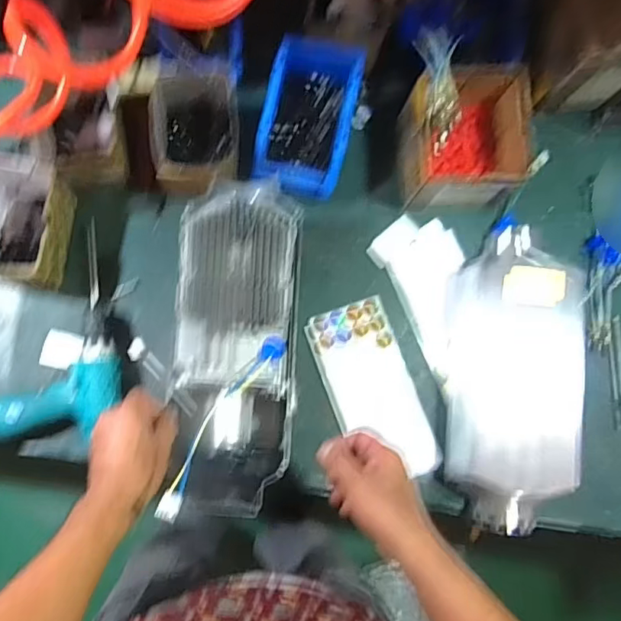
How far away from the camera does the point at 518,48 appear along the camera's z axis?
77.5 cm

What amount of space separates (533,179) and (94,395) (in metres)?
0.68

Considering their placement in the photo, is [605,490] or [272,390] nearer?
[272,390]

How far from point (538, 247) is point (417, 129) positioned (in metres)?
0.23

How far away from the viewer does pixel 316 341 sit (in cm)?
72.7

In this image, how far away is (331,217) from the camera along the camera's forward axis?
77.3cm

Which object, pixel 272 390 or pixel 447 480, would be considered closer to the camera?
pixel 272 390

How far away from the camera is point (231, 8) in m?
0.42

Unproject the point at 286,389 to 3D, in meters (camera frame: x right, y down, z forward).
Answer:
(-0.032, 0.090, 0.577)

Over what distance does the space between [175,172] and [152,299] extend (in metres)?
0.18

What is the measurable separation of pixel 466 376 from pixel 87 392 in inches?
20.15

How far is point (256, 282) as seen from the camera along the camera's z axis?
55.4 centimetres

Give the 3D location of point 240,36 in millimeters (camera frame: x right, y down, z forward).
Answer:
(-103, -374, 729)

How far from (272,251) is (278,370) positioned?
129mm

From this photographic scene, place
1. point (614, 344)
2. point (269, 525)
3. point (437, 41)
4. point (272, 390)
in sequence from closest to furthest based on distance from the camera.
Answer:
point (272, 390)
point (437, 41)
point (614, 344)
point (269, 525)

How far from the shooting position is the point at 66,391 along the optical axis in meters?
0.64

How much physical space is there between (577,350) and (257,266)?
0.42 meters

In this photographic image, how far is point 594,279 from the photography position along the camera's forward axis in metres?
0.79

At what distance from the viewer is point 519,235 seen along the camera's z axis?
0.77m

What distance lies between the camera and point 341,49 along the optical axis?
72.7 centimetres

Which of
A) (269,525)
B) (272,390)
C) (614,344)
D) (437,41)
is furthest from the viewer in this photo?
(269,525)

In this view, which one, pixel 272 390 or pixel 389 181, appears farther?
pixel 389 181

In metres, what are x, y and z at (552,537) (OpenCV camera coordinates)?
(0.665, 0.646, 1.525)
